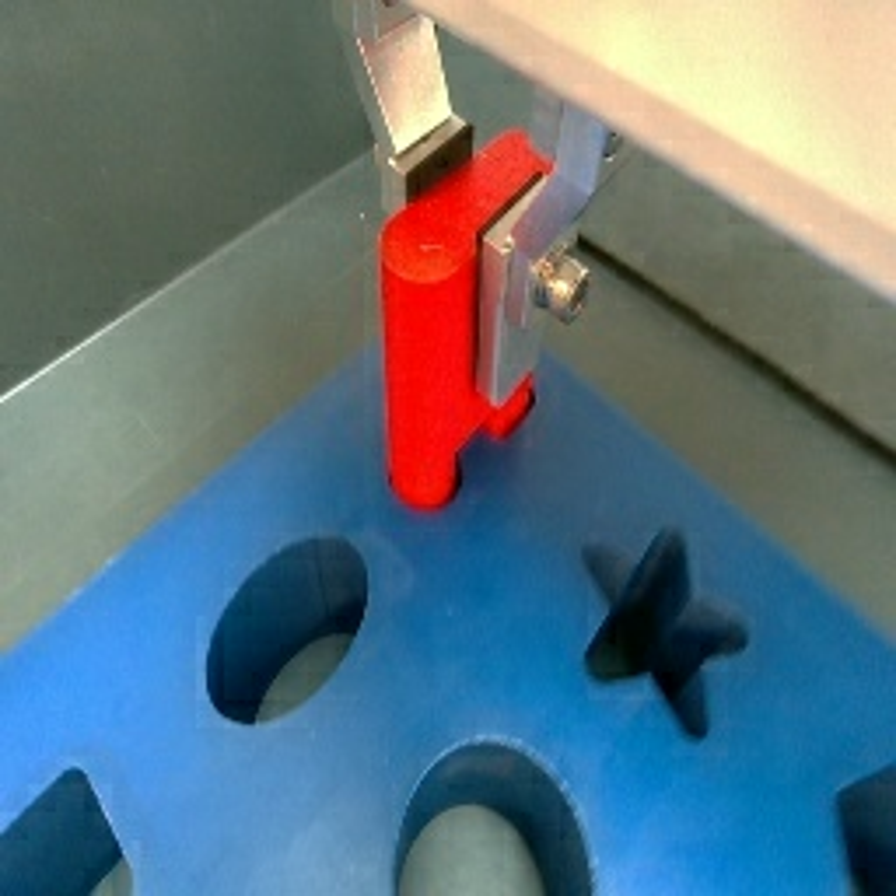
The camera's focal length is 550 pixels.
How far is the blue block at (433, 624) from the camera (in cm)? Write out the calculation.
Actual span ≈ 21.6 cm
Opposite edges: (43, 624), (862, 624)
Apparent span = 862 - 43 = 819 px
Depth = focal length × actual span / apparent span = 550 × 21.6 / 819 = 14.5 cm
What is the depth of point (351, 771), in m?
0.124
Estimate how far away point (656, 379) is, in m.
0.263
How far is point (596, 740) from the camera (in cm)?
12.9
